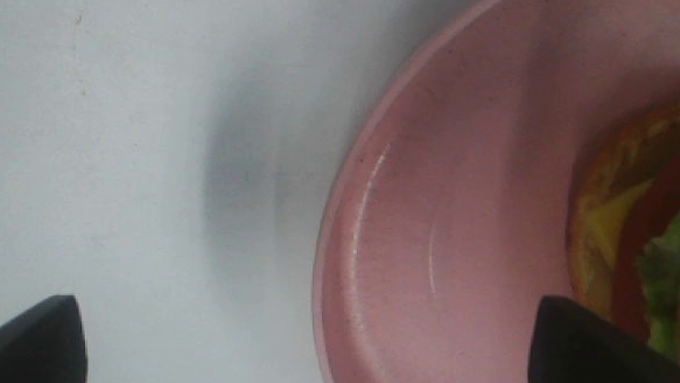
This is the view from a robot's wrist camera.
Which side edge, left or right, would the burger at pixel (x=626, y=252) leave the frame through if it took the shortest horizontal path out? right
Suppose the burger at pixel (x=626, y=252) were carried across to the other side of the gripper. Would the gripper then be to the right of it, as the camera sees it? yes
